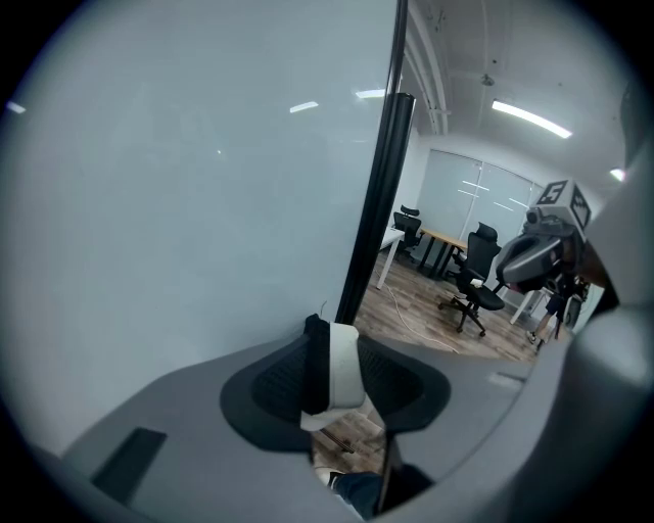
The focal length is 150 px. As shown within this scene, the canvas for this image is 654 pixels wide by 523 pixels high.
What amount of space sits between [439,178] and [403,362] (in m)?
3.90

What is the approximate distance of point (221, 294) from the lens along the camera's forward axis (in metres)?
0.06

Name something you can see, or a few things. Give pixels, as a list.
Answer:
- eraser [337, 370]

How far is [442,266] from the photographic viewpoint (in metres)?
2.68

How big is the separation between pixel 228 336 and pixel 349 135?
0.13 meters

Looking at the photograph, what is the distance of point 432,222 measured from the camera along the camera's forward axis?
2958 millimetres

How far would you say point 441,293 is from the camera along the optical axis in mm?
2083

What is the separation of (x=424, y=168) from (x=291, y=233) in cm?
396.6

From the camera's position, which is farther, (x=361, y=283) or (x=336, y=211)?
(x=361, y=283)

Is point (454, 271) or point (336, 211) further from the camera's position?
point (454, 271)

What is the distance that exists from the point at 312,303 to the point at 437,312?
7.159 ft

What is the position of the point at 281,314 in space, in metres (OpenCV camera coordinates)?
(-0.031, 0.035, 0.096)

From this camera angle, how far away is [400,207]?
2.91 metres

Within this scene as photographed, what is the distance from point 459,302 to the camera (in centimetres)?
170.2

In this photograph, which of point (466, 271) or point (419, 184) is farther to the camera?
point (419, 184)

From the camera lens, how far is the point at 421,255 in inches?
120.86

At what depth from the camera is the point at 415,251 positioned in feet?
10.31

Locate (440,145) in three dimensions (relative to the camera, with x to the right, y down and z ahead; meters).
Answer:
(2.384, -2.456, 2.387)
